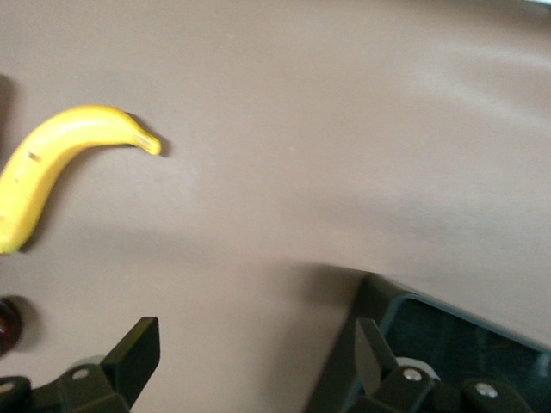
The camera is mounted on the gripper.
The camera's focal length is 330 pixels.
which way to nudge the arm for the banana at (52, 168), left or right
left
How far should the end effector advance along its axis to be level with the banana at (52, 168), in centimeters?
~15.6 centimeters
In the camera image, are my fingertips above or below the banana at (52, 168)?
below
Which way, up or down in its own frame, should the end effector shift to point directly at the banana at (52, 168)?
up
